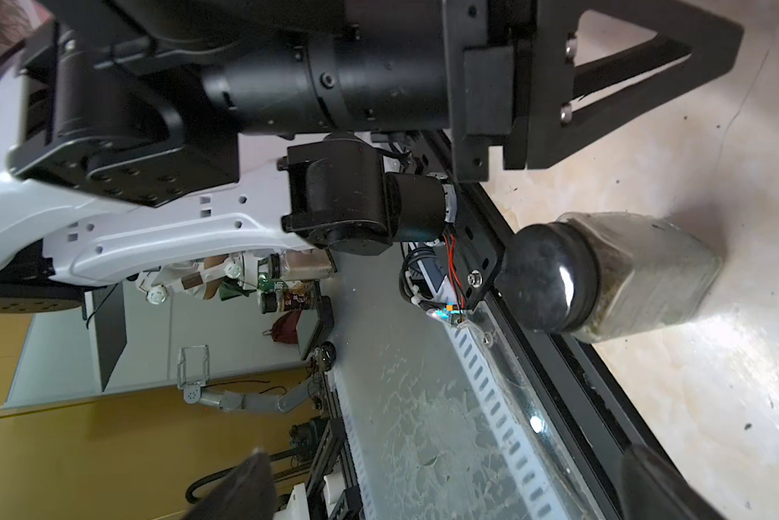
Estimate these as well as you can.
| the jar at (603, 275) sideways distance from gripper | 61 millimetres to the right |
| end effector to the jar at (603, 275) axial | 65 millimetres |
